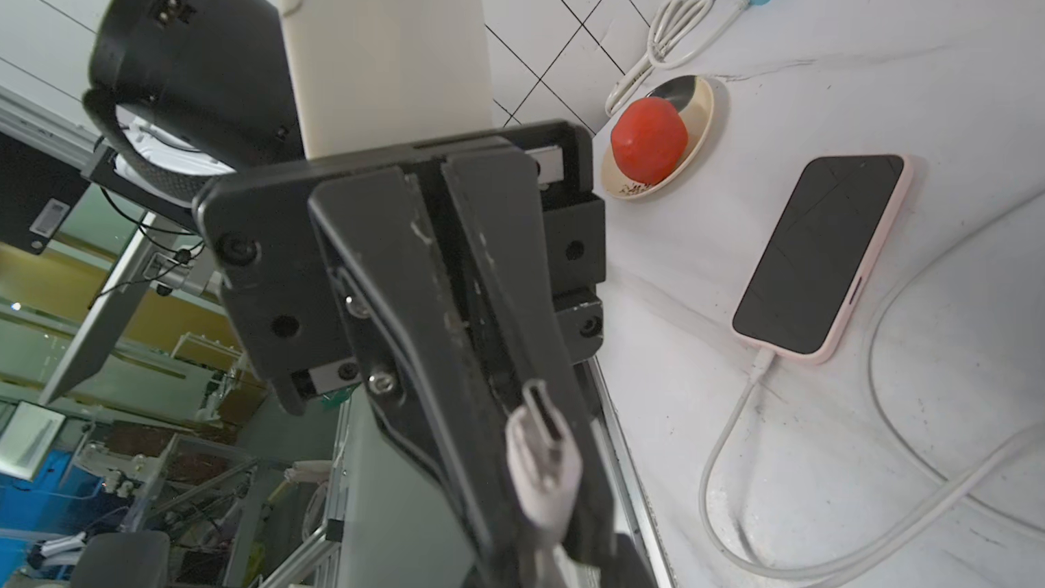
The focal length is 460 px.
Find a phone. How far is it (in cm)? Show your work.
Position in the image: (842, 209)
Edge pixels: (775, 351), (866, 155)
Apparent size = √((866 − 775)² + (351 − 155)²) = 216 px
Actual size ≈ 14.9 cm
Depth = focal length × actual size ÷ apparent size = 460 × 14.9 ÷ 216 = 31.7 cm
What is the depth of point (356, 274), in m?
0.087
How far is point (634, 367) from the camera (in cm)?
42.7
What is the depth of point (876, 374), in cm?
28.3
